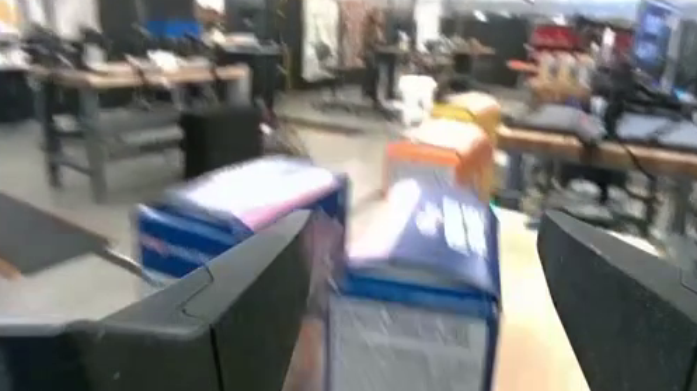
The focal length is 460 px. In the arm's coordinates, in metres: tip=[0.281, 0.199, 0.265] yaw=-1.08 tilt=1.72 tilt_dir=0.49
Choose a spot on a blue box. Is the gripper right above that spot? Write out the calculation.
Blue box: at (414, 303)
Spot straight below the gripper: (431, 259)
Error right in the picture ≈ -0.005 m
Error up in the picture ≈ -0.007 m
Picture right, in the arm's axes = (cos(yaw), sin(yaw)) = (cos(-1.08), sin(-1.08)) = (0.471, -0.882)
Picture up, in the arm's axes = (-sin(yaw), cos(yaw)) = (0.882, 0.471)
Move = error right × picture right + error up × picture up = -0.005 × (0.471, -0.882) + (-0.007) × (0.882, 0.471) = (-0.009, 0.001) m
New position = tip + move = (0.281, 0.199) + (-0.009, 0.001) = (0.272, 0.200) m
Distance to move = √((-0.009)² + 0.001²) = 0.009 m
Lined up (within 0.02 m)? 0.009 < 0.02, so yes
